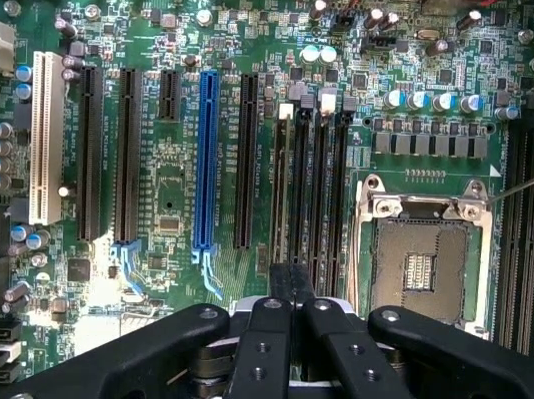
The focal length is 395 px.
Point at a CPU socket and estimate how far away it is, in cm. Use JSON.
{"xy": [422, 265], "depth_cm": 20.9}
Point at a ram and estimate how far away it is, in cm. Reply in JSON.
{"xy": [282, 205], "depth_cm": 20.5}
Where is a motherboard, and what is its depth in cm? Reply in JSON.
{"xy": [238, 39], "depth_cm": 20.4}
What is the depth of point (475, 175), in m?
0.21
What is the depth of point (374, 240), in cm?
20.9
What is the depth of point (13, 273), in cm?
20.6
